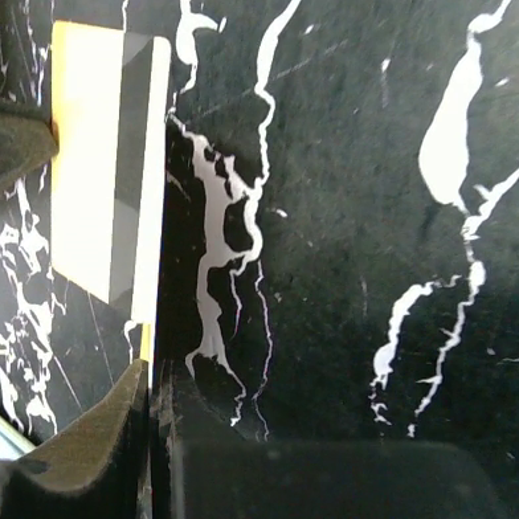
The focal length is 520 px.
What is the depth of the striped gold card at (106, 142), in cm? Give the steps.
True size: about 8.5 cm
Opposite edges: (99, 297), (112, 29)
Size in the image = sqrt((112 - 99)^2 + (297 - 29)^2) = 268 px
Depth = focal length * true size / size in the image = 520 * 8.5 / 268 = 16.5 cm
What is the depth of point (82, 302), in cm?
19.6
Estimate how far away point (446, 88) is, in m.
0.09
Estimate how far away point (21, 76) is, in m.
0.18
